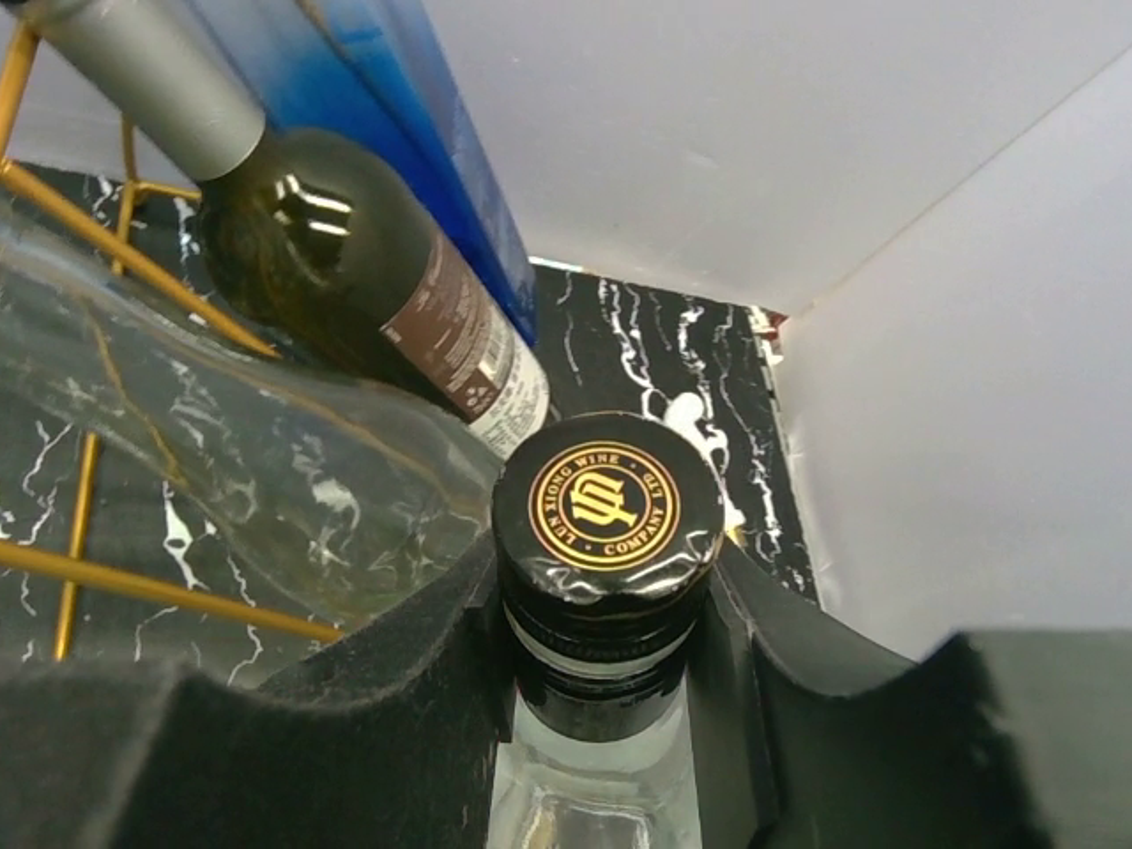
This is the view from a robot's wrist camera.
**Planning a pinch grasp: is the black cap near 605,494 narrower than the 0.01m finger gap? Reply YES or NO.**
NO.

**At what distance from the camera does the wine bottle near 335,260 appear? I need it in m. Tell me briefly.**
Around 0.249m.

